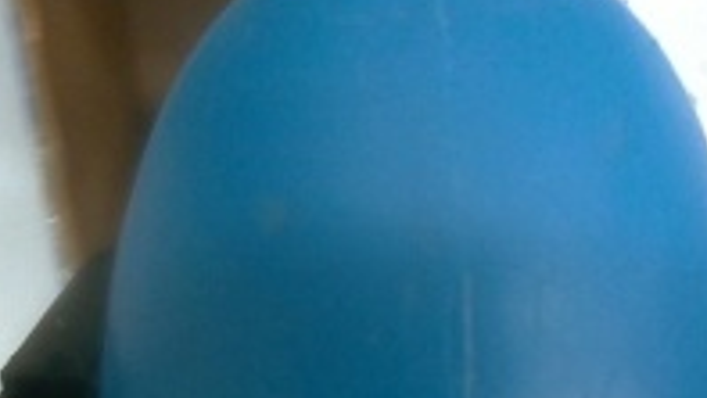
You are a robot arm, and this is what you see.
<question>Find the depth of pixel (163, 396).
A: 12 cm
B: 7 cm</question>
<answer>B</answer>
<question>Give me the depth of pixel (561, 281).
A: 3 cm
B: 10 cm
C: 6 cm
D: 4 cm</question>
<answer>C</answer>
<question>how far is it pixel (561, 281) to pixel (281, 277)
A: 1 cm
B: 2 cm</question>
<answer>B</answer>
<question>Distance from camera to pixel (249, 134): does it exceed 3 cm?
A: Yes
B: No</question>
<answer>A</answer>
<question>Find the distance between pixel (163, 396) and pixel (572, 77).
A: 5 cm
B: 2 cm
C: 1 cm</question>
<answer>A</answer>
<question>Please tell me the depth of pixel (249, 274) as seen from the camera.
A: 7 cm
B: 5 cm</question>
<answer>A</answer>
